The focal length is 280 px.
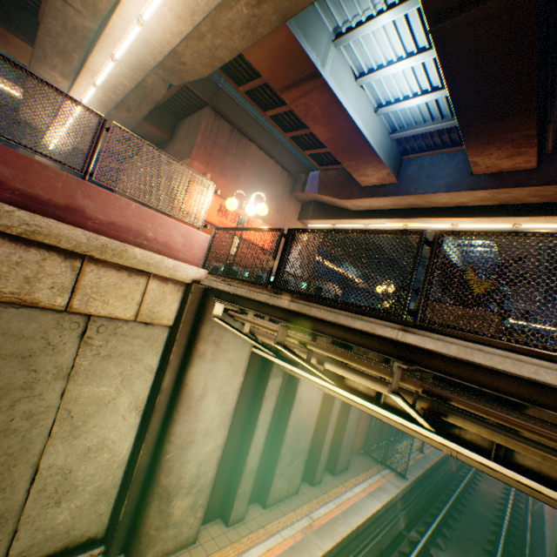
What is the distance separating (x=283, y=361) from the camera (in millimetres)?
6832

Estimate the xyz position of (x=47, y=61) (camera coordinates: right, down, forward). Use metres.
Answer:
(-9.74, -9.16, 11.74)

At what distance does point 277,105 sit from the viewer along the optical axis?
14125mm

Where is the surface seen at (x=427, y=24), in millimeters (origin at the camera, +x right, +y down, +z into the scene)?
(3821, -6494, 7129)

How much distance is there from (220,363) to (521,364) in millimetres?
5434

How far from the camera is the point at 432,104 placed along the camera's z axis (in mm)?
11344

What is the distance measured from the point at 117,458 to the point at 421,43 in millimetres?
14485

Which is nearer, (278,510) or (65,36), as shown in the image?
(278,510)

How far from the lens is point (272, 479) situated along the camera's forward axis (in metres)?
8.47

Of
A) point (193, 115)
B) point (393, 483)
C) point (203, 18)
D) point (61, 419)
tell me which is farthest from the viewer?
point (193, 115)

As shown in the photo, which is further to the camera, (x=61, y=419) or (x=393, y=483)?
(x=393, y=483)

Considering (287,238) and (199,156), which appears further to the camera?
(199,156)

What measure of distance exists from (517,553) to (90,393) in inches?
695

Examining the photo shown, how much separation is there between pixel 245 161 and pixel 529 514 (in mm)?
24880

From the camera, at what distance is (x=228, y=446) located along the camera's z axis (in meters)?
7.48

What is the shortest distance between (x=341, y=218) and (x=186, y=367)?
14696mm

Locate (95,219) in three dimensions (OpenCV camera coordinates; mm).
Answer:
(-3423, -1098, 5203)

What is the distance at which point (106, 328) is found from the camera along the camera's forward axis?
5414 mm

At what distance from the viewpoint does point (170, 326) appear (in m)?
6.36

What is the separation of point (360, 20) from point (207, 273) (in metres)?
9.61

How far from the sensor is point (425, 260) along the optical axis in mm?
32250

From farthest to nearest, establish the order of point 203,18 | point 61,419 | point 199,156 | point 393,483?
point 199,156 → point 393,483 → point 203,18 → point 61,419

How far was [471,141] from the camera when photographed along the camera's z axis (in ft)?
34.5
